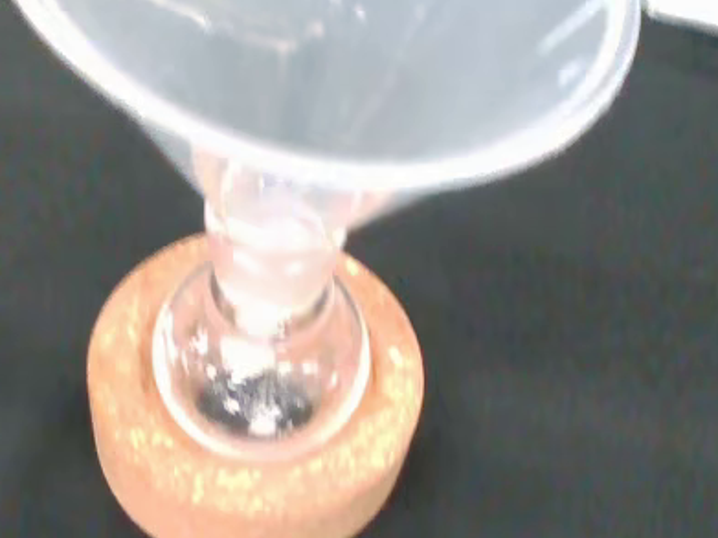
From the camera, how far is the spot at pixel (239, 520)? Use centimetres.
23.9 cm.
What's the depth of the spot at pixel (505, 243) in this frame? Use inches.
13.0 in.
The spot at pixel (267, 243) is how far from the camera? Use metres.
0.204 m.
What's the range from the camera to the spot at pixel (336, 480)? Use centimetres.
24.6 cm.
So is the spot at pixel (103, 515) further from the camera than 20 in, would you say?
No.
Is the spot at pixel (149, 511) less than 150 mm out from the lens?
No.
